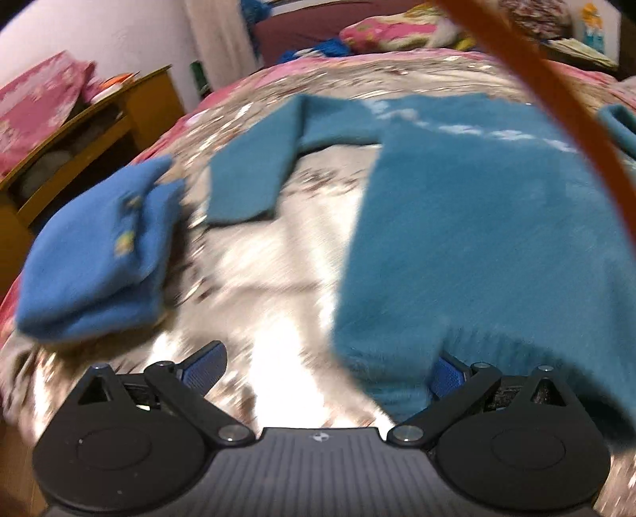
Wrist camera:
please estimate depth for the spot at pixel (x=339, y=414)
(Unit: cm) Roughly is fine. I'd estimate 15 cm.
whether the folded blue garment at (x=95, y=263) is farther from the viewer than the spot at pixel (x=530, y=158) no
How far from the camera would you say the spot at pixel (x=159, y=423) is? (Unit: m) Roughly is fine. 0.06 m or so.
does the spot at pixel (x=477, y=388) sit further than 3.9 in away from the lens no
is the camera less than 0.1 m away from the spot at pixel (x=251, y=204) no
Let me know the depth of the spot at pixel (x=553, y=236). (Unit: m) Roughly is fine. I'd say 0.16 m.
